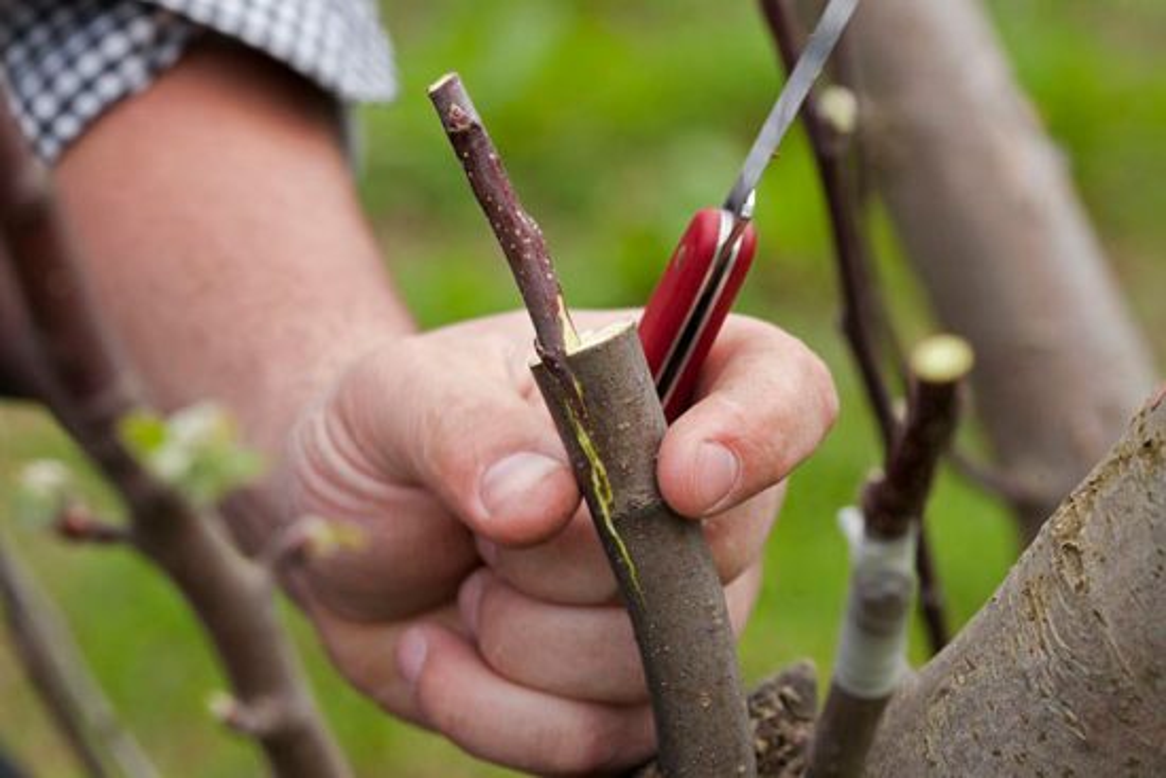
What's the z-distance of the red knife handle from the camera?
617 mm

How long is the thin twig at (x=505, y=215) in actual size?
57 mm

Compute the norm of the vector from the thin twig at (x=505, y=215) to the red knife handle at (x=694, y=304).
80 mm

